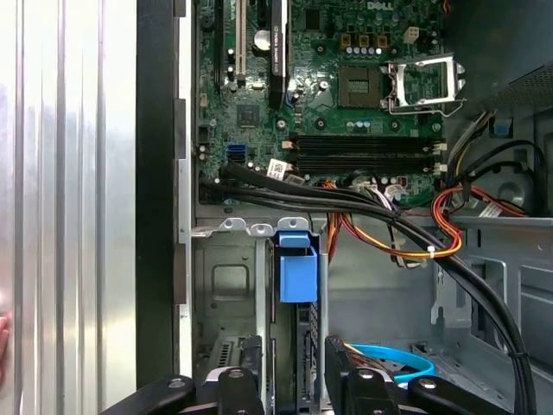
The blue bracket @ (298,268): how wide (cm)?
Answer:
It measures about 2.1 cm.
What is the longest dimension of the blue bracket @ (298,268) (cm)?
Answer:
Roughly 4.0 cm at its longest.
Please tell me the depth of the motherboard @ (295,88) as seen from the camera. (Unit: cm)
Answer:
33.7 cm.
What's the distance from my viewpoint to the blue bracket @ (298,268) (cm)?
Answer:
The depth is 19.4 cm.
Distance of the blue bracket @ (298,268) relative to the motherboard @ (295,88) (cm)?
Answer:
It comes to 21.0 cm.
